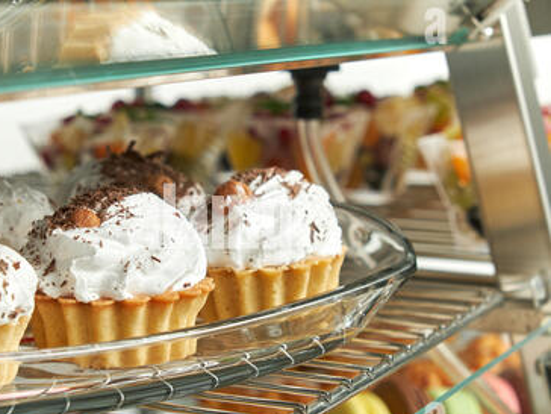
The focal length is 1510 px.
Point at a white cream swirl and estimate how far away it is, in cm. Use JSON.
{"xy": [118, 252], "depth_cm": 60.5}
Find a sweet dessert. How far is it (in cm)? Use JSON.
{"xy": [117, 275], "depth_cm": 60.3}
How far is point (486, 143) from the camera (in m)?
0.736
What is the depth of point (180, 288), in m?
0.613
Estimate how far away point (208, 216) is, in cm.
66.5
